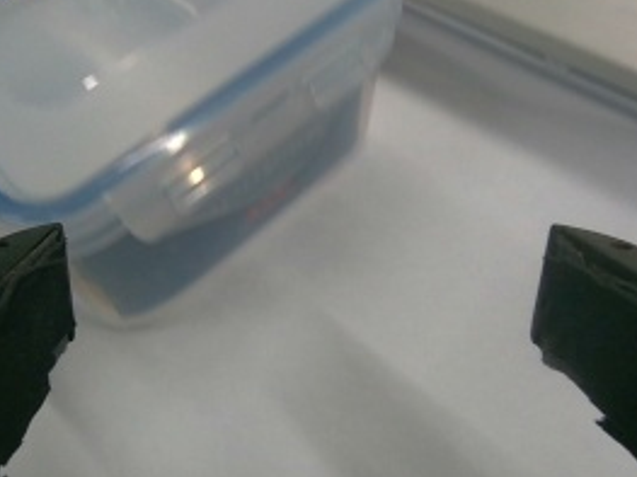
The image puts the spot at [379, 388] at a depth of 15 cm.
The spot at [8, 313] is at a depth of 7 cm.
The Euclidean distance from the spot at [548, 393] to the spot at [379, 388] measures 5 cm.
The distance between the camera and the spot at [497, 124] comes out to 20 cm.
Looking through the camera, the spot at [333, 395] is about 15 cm away.
From the camera's viewpoint, the closer of the spot at [548, 393] and the spot at [420, 49] is the spot at [548, 393].
The distance separating the spot at [497, 124] and the spot at [35, 335] is roughly 17 cm.
